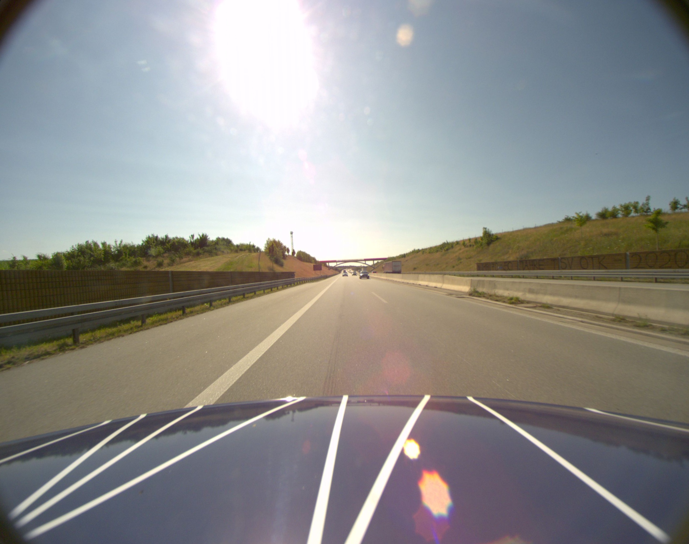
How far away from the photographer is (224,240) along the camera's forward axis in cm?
7902

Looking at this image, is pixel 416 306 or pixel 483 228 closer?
pixel 416 306

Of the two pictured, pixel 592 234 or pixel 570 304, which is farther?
pixel 592 234

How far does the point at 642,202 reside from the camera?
36.8 meters

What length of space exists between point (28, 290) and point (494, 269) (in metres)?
43.0

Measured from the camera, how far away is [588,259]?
22310 millimetres

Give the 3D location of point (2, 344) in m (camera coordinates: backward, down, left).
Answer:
(-4.55, 1.32, 6.46)

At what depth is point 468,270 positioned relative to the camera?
161ft

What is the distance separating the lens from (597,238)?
3036 centimetres

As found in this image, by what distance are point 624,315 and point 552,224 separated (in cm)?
4961

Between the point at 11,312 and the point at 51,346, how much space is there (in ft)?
3.77

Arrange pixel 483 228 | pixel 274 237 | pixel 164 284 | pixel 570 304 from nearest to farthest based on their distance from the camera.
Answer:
pixel 570 304 < pixel 164 284 < pixel 483 228 < pixel 274 237

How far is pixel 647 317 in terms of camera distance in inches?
227

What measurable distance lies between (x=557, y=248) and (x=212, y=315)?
43.6 metres

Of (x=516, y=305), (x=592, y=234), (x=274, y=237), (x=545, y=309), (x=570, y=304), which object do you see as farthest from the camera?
(x=274, y=237)

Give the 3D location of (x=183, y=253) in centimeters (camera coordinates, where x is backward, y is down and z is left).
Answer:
(-5130, -440, 3436)

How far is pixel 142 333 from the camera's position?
7148 millimetres

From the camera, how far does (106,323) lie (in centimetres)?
646

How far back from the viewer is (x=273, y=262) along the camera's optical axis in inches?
1939

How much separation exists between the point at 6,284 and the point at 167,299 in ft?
11.8

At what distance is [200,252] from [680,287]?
227 ft

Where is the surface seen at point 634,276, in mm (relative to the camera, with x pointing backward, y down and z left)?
(-18948, 173, -22590)

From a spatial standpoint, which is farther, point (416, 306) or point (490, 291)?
point (490, 291)
